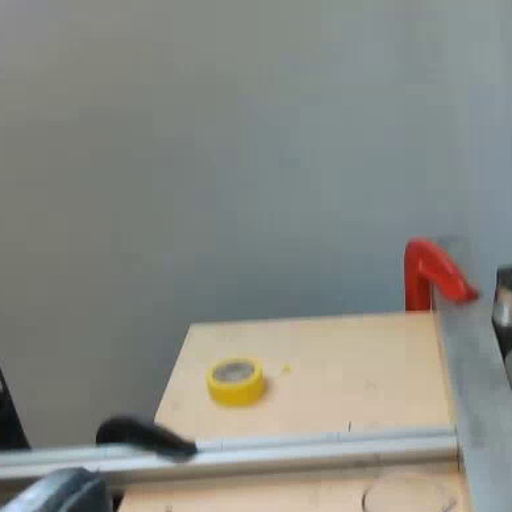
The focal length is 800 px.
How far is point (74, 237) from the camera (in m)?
1.029
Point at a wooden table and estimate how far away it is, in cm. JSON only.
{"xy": [316, 369], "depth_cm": 82.0}
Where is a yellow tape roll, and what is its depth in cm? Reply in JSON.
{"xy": [237, 379], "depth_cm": 78.0}
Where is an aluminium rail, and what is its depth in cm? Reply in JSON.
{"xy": [237, 454], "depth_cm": 66.9}
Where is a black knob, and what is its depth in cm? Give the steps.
Location: (138, 432)
Opposite edges: (98, 427), (194, 444)
Size in pixels = √((194 − 98)² + (444 − 427)²) = 97 px
Actual size ≈ 8.7 cm
Depth = focal length × actual size / size in pixels = 800 × 8.7 / 97 = 71.8 cm
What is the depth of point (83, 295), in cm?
107.0
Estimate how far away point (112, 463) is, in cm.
67.2
